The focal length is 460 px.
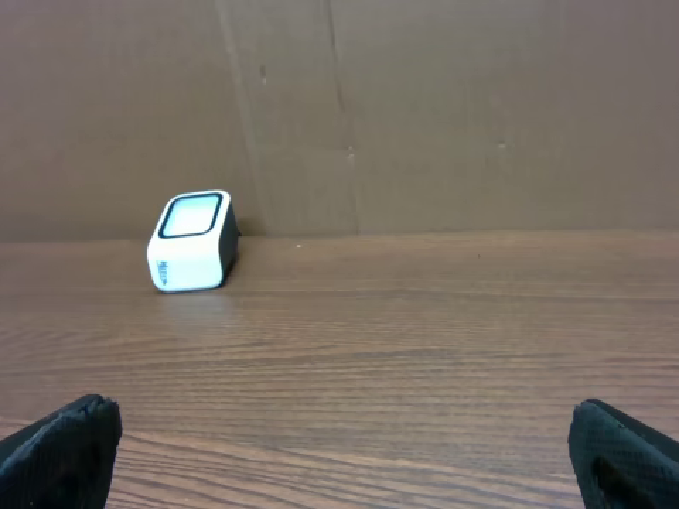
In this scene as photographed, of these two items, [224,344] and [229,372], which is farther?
[224,344]

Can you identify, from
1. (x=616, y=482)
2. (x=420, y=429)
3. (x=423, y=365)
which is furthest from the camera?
(x=423, y=365)

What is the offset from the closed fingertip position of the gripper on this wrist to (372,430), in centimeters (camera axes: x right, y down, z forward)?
(2.2, 9.2, 23.4)

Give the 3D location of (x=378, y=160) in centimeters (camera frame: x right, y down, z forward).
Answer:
(5.2, -12.4, 60.3)

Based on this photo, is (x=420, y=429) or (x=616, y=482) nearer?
(x=616, y=482)

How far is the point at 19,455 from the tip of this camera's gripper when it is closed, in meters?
0.06

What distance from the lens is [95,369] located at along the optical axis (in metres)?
0.45

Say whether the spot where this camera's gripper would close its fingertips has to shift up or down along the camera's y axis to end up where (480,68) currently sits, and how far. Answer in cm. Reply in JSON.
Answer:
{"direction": "up", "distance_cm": 24.8}

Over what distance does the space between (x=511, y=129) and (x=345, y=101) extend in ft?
0.68

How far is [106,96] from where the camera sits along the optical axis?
2.216ft

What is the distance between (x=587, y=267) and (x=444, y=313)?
0.569ft

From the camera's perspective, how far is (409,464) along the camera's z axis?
298 millimetres

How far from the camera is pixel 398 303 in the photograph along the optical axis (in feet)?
1.56

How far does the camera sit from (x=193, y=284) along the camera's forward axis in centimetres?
55.8

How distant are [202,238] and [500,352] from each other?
354 millimetres

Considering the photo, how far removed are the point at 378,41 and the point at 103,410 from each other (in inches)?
21.11

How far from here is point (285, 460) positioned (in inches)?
12.43

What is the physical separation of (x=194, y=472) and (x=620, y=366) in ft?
1.06

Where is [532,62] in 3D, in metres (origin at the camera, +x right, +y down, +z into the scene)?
(0.216, -0.214, 0.503)

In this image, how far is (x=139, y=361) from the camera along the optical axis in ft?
1.47

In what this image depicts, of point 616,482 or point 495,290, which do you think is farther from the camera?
point 495,290

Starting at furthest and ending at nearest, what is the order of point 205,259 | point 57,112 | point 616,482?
point 57,112
point 205,259
point 616,482

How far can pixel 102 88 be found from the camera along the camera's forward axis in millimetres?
671

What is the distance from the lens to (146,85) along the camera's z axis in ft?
2.13

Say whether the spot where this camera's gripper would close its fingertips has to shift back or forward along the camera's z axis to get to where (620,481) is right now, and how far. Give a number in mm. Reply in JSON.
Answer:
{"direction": "back", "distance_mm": 17}

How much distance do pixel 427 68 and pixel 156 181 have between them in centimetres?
44.2

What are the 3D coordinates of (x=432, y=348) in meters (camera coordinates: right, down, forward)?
(0.082, 0.083, 0.401)
